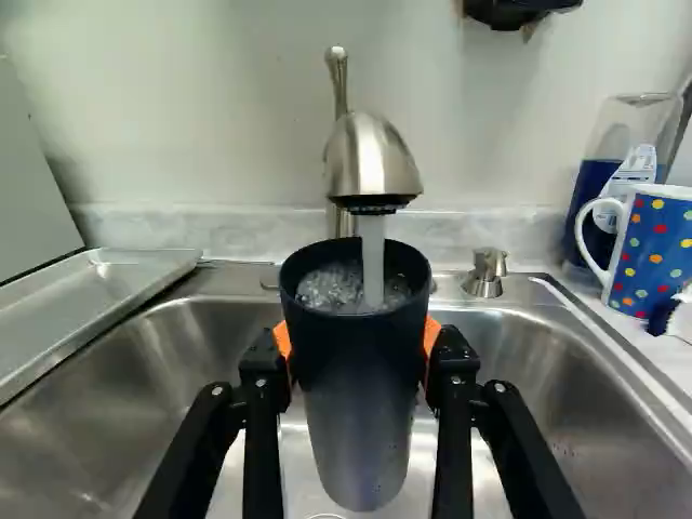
How far does the camera sit from the tray @ <97, 287>?
A. 102.3cm
B. 163.1cm
C. 40.2cm
D. 64.2cm
=> C
Tell me: the sink @ <529, 368> or the faucet @ <372, 162>, which is nearer the camera?
A. the sink
B. the faucet
=> B
how far away is pixel <513, 81> from the camera in this shot
A. 16.3cm
B. 34.6cm
=> B
Pixel <586, 98> is further than pixel <117, 358> by how much?
A. 5.1cm
B. 2.8cm
=> A
What's the depth to pixel <486, 140>?
A. 37.8cm
B. 17.7cm
C. 25.9cm
D. 55.3cm
=> A
